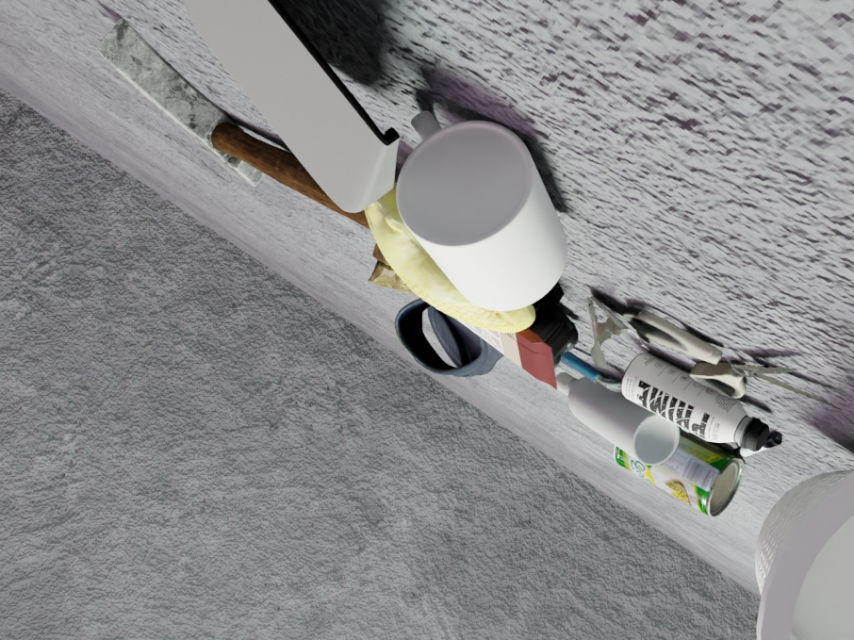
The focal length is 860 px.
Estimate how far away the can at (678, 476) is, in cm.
89.5
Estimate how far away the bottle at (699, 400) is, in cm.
66.9
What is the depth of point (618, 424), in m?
0.869
